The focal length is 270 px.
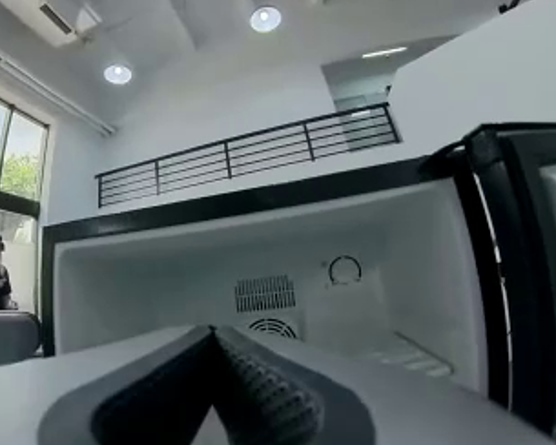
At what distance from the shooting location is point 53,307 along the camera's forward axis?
8.56 inches

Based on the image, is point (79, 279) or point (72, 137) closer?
point (79, 279)

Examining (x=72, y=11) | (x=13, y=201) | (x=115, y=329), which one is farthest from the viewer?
(x=13, y=201)

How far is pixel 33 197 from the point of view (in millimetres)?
3404

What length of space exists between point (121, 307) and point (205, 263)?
14.3 cm

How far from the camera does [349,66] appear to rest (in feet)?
14.836

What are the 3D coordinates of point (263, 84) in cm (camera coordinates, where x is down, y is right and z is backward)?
(-236.8, -18.7, -442.4)

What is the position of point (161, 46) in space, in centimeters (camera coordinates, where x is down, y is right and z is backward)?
(-328.7, -206.0, -418.5)

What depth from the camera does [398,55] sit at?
443.5 cm

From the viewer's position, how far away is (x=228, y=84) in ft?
14.690

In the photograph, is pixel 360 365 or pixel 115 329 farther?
pixel 115 329

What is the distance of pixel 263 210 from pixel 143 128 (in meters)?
5.332

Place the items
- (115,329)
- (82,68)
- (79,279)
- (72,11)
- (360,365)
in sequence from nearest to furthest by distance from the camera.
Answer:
(360,365) < (79,279) < (115,329) < (72,11) < (82,68)

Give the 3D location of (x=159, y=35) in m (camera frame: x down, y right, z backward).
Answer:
(-3.348, -1.995, -3.935)

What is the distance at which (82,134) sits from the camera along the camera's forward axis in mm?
4182

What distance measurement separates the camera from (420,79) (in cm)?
308.7

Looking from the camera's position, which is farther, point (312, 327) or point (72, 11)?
point (72, 11)

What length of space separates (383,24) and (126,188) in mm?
5621

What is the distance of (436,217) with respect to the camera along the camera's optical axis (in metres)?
0.226

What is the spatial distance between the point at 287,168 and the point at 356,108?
1566 mm

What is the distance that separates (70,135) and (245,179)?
331.4cm

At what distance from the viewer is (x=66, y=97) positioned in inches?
135.35

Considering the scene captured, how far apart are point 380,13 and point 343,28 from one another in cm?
79.8
